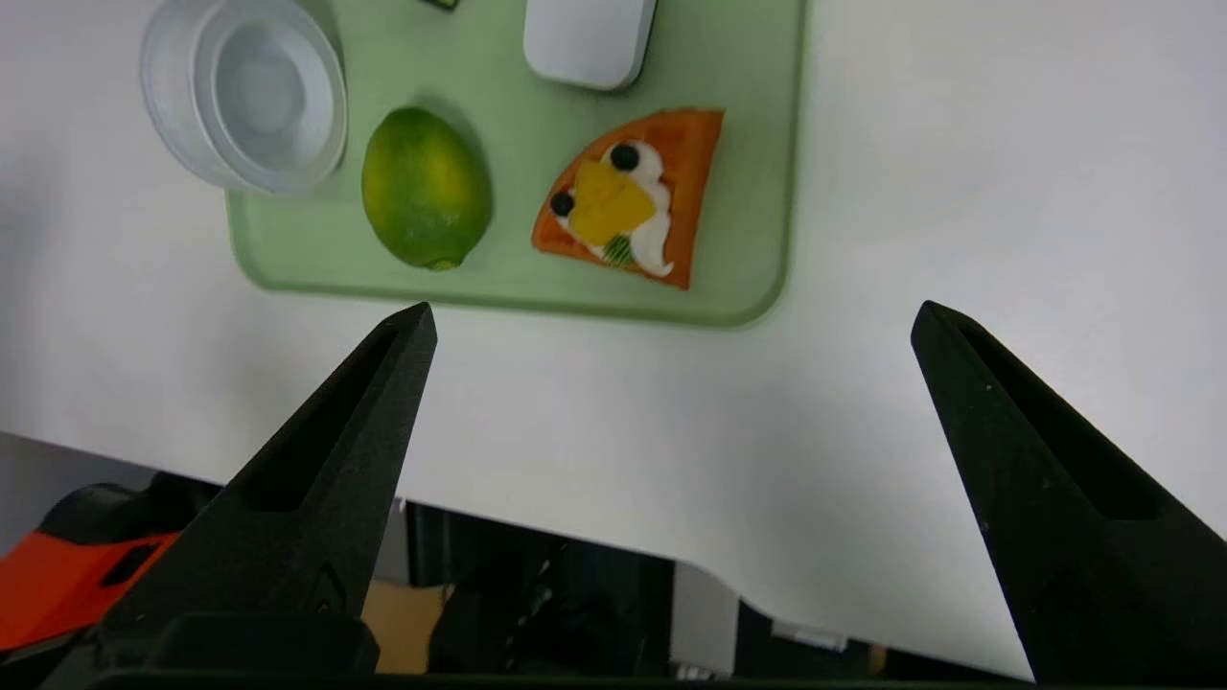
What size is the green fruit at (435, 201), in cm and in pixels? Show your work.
True size: about 7.4 cm
Endpoints: (368, 145), (480, 239)
Size in pixels = sqrt((480 - 368)^2 + (239 - 145)^2) = 146 px
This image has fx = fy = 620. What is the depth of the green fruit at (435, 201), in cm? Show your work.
Depth = focal length * true size / size in pixels = 620 * 7.4 / 146 = 31.4 cm
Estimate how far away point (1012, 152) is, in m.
0.271
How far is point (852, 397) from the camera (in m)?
0.314
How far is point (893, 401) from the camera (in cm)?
30.7
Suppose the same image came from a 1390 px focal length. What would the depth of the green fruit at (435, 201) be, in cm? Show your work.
Depth = focal length * true size / size in pixels = 1390 * 7.4 / 146 = 70.5 cm
